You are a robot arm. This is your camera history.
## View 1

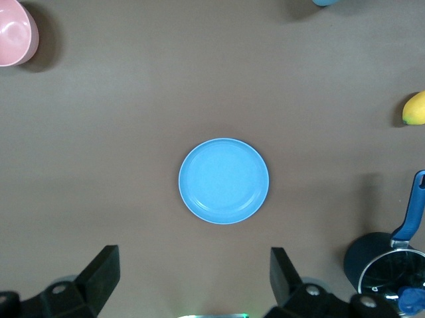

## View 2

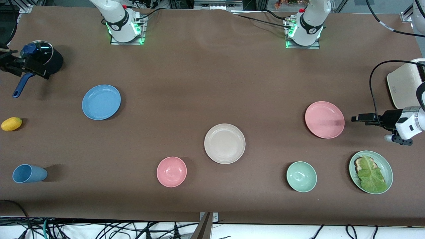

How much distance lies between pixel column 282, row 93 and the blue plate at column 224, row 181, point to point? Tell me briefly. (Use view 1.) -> Just about 22.8 cm.
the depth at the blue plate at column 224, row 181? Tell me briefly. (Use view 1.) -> Around 57.7 cm.
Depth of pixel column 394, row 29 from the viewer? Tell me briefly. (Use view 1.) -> About 51.0 cm from the camera.
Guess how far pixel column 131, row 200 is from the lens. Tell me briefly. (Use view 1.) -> Estimated at 60.0 cm.
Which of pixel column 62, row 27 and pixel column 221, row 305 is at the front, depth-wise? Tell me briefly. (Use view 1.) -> Pixel column 62, row 27, it seems.
